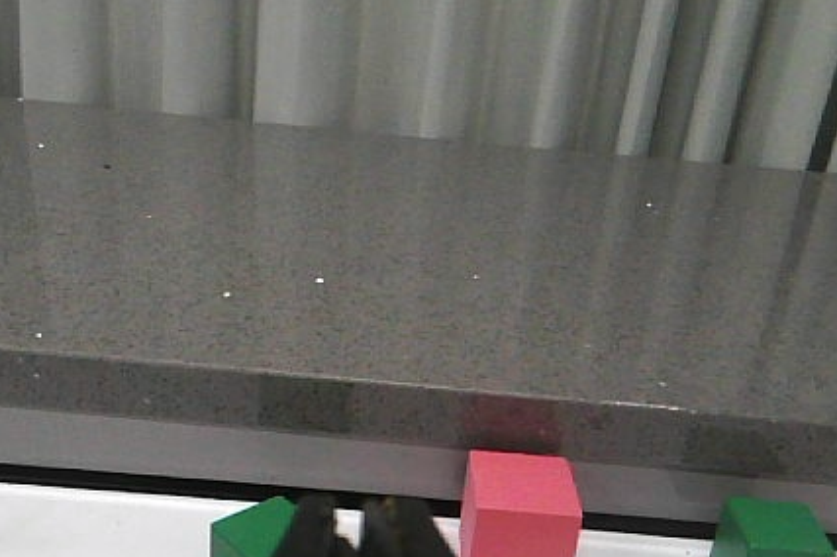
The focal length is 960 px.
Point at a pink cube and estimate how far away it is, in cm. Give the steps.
Location: (520, 499)
Opposite edges: (462, 520), (579, 530)
Apparent span = sqrt((579 - 462)**2 + (530 - 520)**2) = 117 px
True span ~ 6.5 cm
Distance from the camera = focal length * true span / apparent span = 960 * 6.5 / 117 = 53.3 cm
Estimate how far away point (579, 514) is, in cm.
52.8
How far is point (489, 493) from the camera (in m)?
0.54
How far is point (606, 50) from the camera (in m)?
1.14
